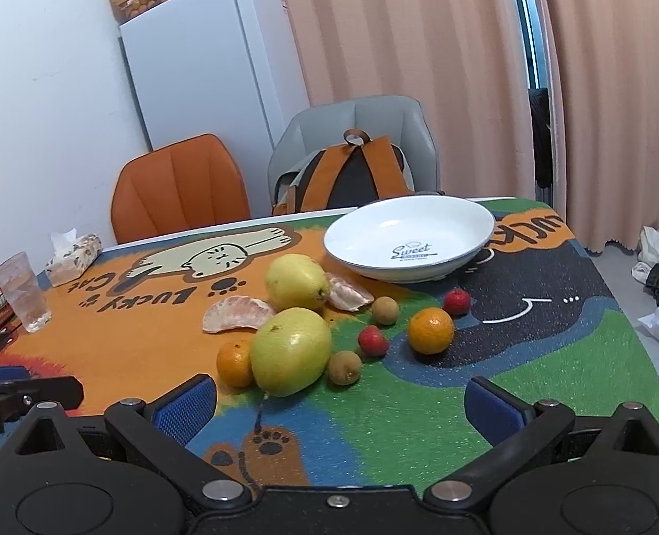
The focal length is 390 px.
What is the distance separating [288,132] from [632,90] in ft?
4.920

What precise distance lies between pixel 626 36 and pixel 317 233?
5.501 ft

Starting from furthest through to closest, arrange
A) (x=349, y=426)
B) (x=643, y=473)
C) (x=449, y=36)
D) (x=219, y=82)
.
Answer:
(x=449, y=36) → (x=219, y=82) → (x=349, y=426) → (x=643, y=473)

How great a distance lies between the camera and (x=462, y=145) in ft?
5.040

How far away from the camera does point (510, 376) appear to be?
26.8 centimetres

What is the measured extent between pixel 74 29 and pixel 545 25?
1.754 m

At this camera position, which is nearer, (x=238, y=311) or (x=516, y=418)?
(x=516, y=418)

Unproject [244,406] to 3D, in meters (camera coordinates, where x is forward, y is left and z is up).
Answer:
(0.304, 0.071, -0.115)

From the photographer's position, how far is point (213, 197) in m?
1.240

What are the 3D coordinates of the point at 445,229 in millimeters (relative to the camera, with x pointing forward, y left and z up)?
(489, -151, 51)

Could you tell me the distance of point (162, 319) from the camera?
1.531 feet

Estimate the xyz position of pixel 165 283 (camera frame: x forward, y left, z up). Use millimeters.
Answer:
(562, 253, -23)

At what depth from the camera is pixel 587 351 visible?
26.4cm

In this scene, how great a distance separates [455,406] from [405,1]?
1.602m

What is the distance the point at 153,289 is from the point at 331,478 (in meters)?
0.436

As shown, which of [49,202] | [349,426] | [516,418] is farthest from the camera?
[49,202]

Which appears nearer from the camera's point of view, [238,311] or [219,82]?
[238,311]

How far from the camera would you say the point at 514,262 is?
40.8cm

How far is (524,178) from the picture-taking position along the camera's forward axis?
60.57 inches

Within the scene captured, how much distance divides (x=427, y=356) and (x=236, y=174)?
1032 millimetres

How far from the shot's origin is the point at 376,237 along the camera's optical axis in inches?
19.96

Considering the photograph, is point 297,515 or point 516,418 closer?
point 297,515

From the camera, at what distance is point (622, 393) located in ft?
0.707
